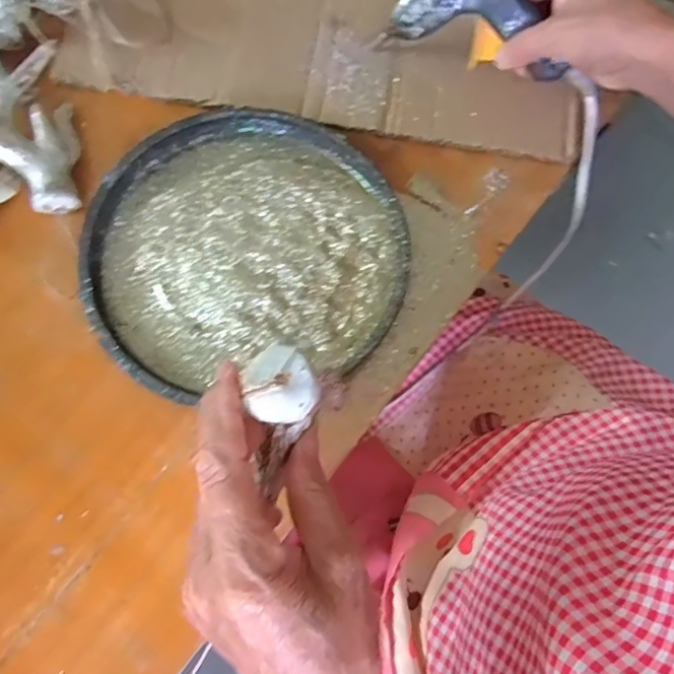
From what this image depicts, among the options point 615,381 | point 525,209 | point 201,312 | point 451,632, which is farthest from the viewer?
point 615,381

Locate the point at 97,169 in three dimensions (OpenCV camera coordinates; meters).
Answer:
(-0.186, -0.131, 0.455)

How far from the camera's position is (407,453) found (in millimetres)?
566

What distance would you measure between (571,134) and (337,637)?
16.28 inches

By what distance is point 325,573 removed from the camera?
0.225 meters

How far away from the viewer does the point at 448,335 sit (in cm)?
55.6

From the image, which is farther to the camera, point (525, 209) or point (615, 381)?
point (615, 381)

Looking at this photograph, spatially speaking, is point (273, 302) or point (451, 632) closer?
point (451, 632)

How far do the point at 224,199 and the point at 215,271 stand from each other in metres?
0.058

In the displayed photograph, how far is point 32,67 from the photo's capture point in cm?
43.9

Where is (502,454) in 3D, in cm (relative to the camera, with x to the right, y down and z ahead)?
(13.3, 9.4, 46.7)

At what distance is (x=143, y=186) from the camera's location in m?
0.447

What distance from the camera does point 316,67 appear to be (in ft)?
1.613

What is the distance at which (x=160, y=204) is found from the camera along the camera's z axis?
440mm

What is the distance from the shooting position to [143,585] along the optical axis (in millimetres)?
375

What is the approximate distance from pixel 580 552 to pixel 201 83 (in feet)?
1.421

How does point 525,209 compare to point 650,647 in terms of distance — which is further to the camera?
point 525,209

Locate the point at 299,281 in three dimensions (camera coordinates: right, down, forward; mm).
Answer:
(-27, -41, 430)

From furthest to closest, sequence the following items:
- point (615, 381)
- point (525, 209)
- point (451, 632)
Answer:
point (615, 381) → point (525, 209) → point (451, 632)

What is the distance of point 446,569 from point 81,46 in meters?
0.489

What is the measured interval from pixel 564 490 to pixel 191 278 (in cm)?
29.5

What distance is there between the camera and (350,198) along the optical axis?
0.453 m
